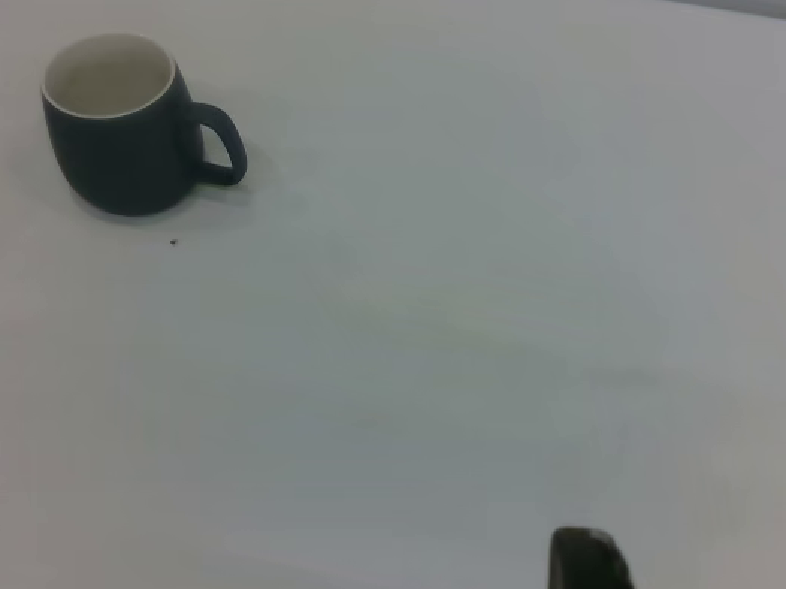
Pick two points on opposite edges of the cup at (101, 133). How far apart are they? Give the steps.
Real size ≈ 9.1 cm
Edge pixels: (54, 151), (190, 100)
Apparent size = √((190 − 54)² + (151 − 100)²) = 145 px
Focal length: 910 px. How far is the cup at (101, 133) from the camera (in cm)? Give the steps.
Depth = focal length × real size ÷ apparent size = 910 × 9.1 ÷ 145 = 57.1 cm
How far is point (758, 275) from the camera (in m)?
0.56
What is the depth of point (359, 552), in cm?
47.4
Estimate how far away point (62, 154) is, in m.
0.57
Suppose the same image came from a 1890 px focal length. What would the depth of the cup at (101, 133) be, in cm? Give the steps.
Depth = focal length × real size ÷ apparent size = 1890 × 9.1 ÷ 145 = 118.6 cm
